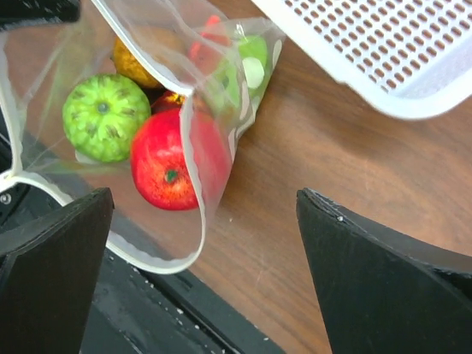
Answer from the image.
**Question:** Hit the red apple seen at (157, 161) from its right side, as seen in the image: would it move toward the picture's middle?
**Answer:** no

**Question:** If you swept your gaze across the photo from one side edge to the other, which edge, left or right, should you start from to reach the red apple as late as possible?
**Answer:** right

